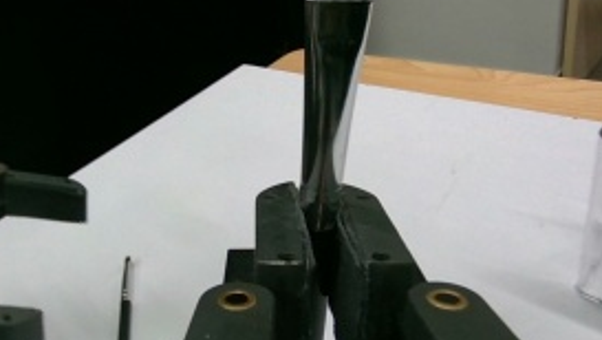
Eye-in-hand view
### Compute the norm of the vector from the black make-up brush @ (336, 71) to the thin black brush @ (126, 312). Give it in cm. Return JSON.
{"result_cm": 29.7}

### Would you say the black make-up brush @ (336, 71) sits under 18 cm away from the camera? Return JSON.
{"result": true}

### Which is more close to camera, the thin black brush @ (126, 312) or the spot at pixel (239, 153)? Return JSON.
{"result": "thin black brush @ (126, 312)"}

